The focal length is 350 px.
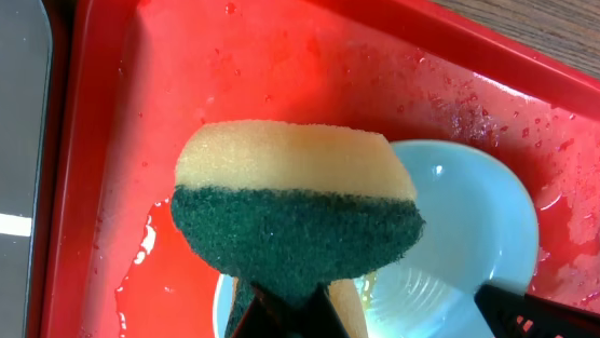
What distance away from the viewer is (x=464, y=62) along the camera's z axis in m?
0.166

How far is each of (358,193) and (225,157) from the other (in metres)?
0.031

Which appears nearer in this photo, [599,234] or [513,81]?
[513,81]

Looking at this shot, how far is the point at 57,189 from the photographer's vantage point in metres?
0.137

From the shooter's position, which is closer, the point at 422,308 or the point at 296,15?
the point at 296,15

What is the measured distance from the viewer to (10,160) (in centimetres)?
14.2

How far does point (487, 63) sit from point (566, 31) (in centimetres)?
4.9

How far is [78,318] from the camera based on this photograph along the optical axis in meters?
0.176

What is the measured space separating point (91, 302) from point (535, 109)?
0.829 feet

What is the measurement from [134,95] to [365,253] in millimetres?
116

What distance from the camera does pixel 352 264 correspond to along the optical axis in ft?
0.262

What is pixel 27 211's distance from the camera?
15.1cm

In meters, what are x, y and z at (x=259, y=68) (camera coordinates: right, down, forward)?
(-0.017, -0.043, 0.150)

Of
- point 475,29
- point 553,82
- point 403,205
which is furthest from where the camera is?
point 553,82

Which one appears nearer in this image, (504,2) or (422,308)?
(504,2)

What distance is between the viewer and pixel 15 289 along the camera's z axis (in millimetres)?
164

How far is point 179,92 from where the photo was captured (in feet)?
0.483

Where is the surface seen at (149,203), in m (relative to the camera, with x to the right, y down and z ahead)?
(-0.071, 0.016, 0.163)

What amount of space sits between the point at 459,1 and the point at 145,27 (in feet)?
0.444

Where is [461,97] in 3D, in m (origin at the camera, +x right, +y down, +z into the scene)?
(0.079, -0.035, 0.174)

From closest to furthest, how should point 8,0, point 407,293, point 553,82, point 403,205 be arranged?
point 403,205 → point 8,0 → point 553,82 → point 407,293

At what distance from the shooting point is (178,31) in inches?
5.47

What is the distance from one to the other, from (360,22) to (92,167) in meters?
0.130
